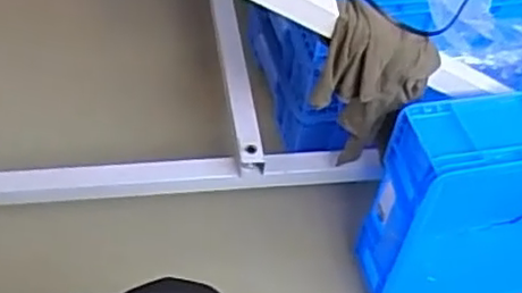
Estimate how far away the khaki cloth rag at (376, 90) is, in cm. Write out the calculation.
Edge pixels: (411, 31), (336, 164)
Actual span ≈ 17.5 cm
Span in pixels = √((411 − 336)² + (164 − 31)²) = 153 px
Focal length ≈ 750 px
Distance = focal length × actual span / span in pixels = 750 × 17.5 / 153 = 85.8 cm
